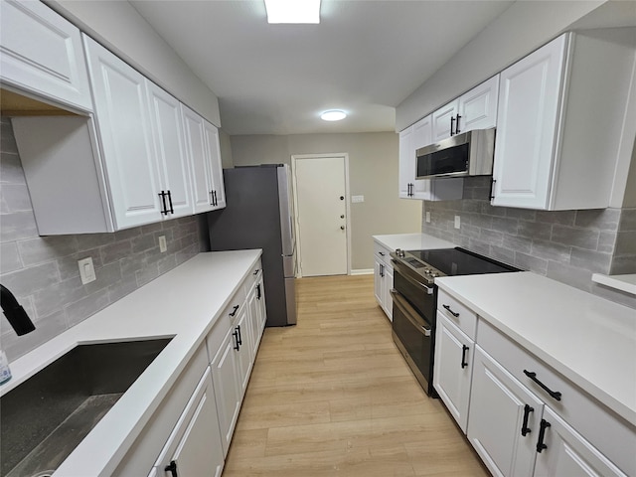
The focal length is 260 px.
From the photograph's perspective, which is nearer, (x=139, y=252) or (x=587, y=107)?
(x=587, y=107)

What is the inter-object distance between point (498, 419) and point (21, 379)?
1892mm

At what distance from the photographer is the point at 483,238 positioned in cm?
215

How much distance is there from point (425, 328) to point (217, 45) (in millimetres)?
2301

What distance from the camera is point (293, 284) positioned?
289 centimetres

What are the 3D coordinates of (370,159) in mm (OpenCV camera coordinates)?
(859, -1301, 4281)

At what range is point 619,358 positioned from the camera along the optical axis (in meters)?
0.87

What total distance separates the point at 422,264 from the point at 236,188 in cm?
192

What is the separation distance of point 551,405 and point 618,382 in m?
0.26

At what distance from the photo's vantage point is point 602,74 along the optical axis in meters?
1.18

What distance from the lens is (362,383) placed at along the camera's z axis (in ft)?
6.79

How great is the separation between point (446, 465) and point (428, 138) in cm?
241

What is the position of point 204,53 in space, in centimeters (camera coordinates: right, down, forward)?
(-75, -122, 171)

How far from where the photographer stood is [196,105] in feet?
6.60

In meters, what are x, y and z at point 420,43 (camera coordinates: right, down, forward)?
(0.67, -1.28, 1.70)

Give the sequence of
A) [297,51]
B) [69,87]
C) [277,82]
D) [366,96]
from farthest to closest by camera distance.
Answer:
[366,96]
[277,82]
[297,51]
[69,87]

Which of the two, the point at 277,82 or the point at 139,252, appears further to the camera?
the point at 277,82

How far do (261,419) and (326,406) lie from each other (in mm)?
453

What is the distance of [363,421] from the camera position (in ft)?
5.69

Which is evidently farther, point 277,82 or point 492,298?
point 277,82

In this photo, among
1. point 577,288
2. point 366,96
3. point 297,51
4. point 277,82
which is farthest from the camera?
point 366,96

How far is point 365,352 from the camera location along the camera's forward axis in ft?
8.02

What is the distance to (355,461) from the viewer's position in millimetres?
1484
